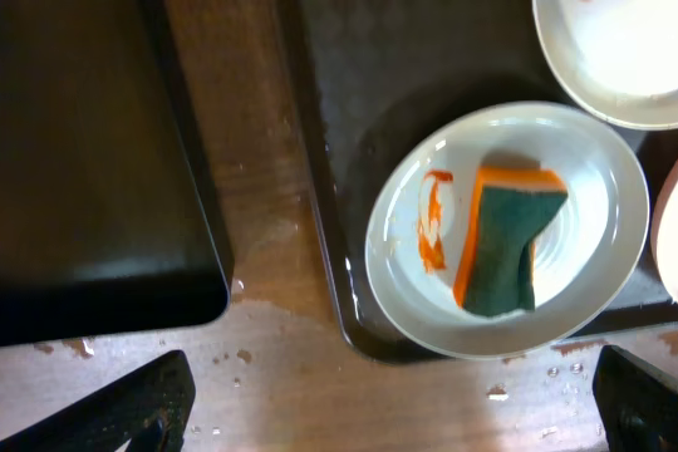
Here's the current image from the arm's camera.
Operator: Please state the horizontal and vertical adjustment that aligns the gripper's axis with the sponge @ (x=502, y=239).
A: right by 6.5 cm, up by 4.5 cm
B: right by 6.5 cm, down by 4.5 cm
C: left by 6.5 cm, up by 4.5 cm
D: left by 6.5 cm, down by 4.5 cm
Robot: B
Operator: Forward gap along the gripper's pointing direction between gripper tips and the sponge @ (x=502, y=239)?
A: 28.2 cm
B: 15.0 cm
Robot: B
